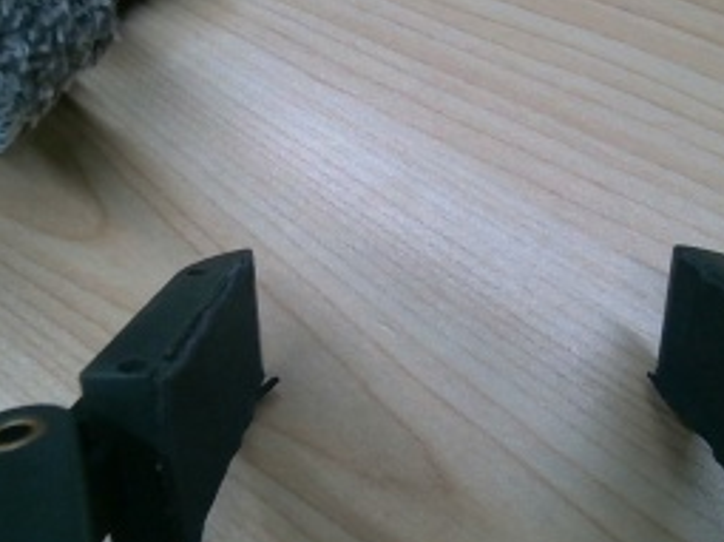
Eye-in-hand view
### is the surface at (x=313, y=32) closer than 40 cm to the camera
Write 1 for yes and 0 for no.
1

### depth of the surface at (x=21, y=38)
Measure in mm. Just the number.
93

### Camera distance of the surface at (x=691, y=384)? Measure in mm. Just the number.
81

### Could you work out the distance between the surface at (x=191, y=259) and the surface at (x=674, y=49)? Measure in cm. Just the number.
12.0

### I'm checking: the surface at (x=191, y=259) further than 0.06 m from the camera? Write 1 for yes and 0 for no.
1

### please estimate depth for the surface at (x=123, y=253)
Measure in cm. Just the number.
12.5

